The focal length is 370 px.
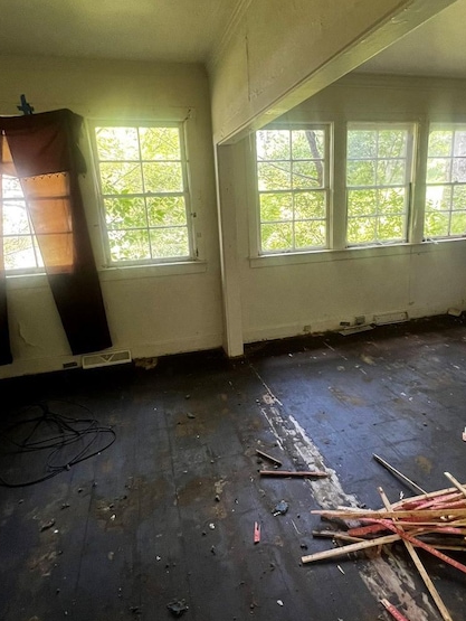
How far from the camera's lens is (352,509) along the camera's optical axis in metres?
1.83

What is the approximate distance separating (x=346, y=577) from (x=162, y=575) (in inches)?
30.4

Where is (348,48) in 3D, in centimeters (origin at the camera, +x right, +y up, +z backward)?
(37, 83, -111)

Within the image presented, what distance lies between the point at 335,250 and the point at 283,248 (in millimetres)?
591

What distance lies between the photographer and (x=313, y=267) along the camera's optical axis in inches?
155

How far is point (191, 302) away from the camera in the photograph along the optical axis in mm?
3752

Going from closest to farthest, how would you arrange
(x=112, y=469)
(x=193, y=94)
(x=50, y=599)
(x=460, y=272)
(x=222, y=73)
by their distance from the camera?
(x=50, y=599), (x=112, y=469), (x=222, y=73), (x=193, y=94), (x=460, y=272)

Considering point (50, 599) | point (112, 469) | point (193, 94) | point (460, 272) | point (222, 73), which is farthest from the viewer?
point (460, 272)

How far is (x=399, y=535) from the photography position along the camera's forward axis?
1668 mm

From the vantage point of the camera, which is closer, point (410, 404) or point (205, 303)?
point (410, 404)

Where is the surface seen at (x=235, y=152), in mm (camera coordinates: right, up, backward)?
(33, 1460, -3335)

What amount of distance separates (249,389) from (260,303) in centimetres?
115

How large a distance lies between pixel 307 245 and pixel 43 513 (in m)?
3.17

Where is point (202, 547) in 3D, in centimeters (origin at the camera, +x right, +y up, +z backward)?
(-13, -108, -174)

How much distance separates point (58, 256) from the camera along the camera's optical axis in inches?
130

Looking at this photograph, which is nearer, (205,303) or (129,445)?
(129,445)

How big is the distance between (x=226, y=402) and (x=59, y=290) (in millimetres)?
1788

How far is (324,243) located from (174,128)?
6.24 feet

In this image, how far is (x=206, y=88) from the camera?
3.27 m

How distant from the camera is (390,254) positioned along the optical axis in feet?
13.5

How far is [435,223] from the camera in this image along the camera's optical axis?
13.8 feet

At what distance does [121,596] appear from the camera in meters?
1.57

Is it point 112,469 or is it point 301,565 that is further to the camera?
point 112,469
